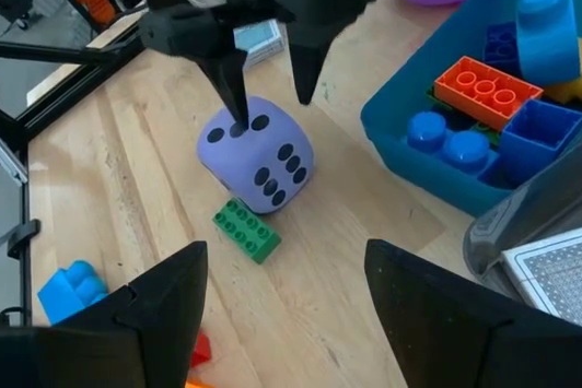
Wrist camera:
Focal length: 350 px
Does a 4 centimetres opening suffice to grasp the small green plastic brick at x=253, y=235 across its width?
Yep
What would you say the width of the die is? Say it as you would aloud.
Ten centimetres
At what distance from the camera does the die appear? Say it as you would aloud.
Twenty-nine centimetres
the depth at the teal bin? Say it as you would aloud.
Twenty-nine centimetres
